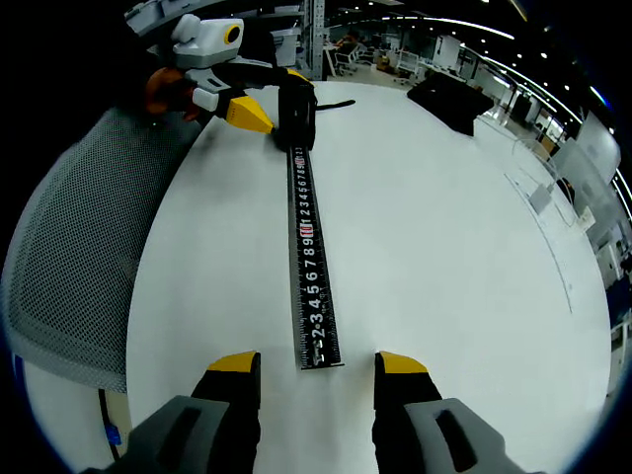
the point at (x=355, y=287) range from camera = 15.7 centimeters.
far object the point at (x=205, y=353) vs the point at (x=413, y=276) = The point at (x=413, y=276).
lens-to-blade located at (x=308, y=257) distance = 15.9 centimeters.
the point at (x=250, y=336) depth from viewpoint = 13.6 centimeters.
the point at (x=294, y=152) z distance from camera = 23.1 centimeters.
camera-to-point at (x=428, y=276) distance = 16.2 centimeters.
